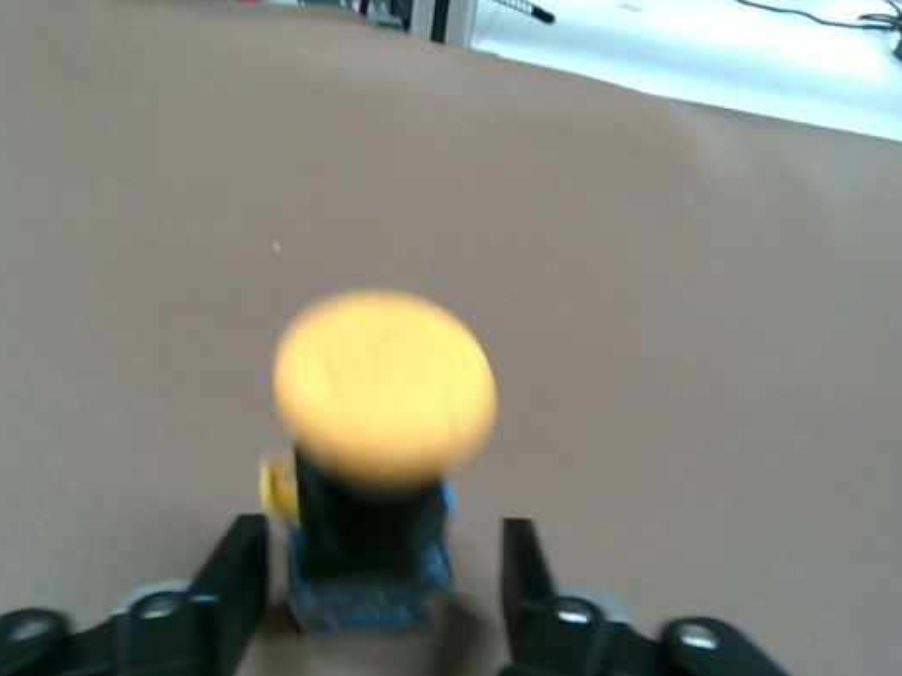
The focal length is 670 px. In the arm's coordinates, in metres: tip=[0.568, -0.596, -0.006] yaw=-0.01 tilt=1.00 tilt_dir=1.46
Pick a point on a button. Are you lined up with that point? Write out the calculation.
Button: pixel (382, 450)
Where the gripper would land if lowered vertically: (384, 589)
Offset right in the picture ≈ -0.006 m
Offset up in the picture ≈ -0.014 m, ignoring height (the point only appears above the landing spot because of the viewpoint)
Picture right, in the arm's axes = (cos(yaw), sin(yaw)) = (cos(-0.01), sin(-0.01)) = (1.000, -0.010)
Picture up, in the arm's axes = (-sin(yaw), cos(yaw)) = (0.010, 1.000)
Move = offset right × picture right + offset up × picture up = -0.006 × (1.000, -0.010) + (-0.014) × (0.010, 1.000) = (-0.006, -0.014) m
New position = tip + move = (0.568, -0.596) + (-0.006, -0.014) = (0.562, -0.610) m
Distance to move = √((-0.006)² + (-0.014)²) = 0.015 m
Lined up (within 0.02 m)? 0.015 < 0.02, so yes
